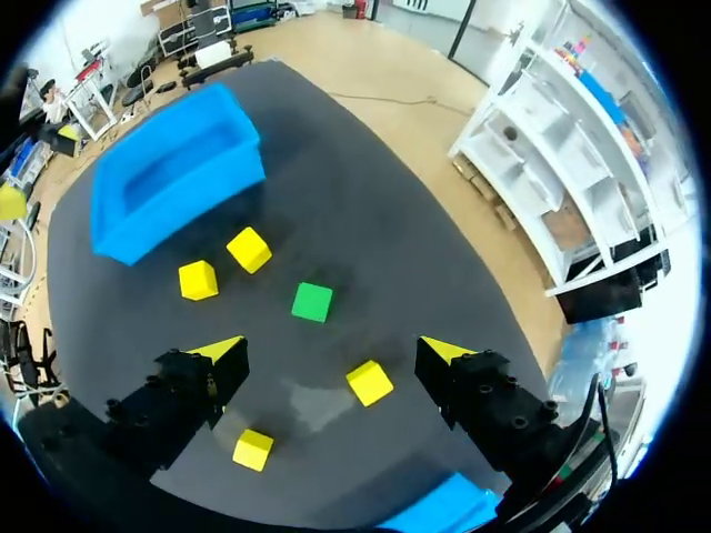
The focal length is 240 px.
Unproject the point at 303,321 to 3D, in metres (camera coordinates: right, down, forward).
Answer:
(-0.036, 0.060, 0.219)

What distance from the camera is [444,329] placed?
224mm

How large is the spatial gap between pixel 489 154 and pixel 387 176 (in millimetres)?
1178

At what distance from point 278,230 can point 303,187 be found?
0.061m

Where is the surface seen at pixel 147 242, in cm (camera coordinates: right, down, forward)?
(-22.9, -2.0, 20.6)

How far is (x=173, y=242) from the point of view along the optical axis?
9.04 inches

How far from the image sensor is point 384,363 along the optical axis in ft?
0.692

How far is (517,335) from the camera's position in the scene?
0.225 metres

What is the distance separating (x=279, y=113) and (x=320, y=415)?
400 millimetres

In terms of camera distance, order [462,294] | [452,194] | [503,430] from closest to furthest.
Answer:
[503,430]
[462,294]
[452,194]

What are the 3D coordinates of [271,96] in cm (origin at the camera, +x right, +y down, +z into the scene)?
(-12.1, -28.1, 31.9)

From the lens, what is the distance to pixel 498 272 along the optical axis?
103.6 centimetres

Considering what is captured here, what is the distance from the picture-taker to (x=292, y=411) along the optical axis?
190 millimetres

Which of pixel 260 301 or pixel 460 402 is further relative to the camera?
pixel 260 301

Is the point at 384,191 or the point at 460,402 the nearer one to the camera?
the point at 460,402

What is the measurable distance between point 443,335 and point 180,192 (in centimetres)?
30.9

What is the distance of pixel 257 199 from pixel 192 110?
18.7 cm

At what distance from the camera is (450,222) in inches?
10.38

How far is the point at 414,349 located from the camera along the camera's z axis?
8.52 inches

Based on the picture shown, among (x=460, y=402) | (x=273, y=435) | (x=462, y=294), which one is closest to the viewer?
(x=460, y=402)

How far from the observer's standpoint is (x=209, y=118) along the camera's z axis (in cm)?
26.8

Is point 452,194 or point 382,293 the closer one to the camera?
point 382,293

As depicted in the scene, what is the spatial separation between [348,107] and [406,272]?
4.743 ft
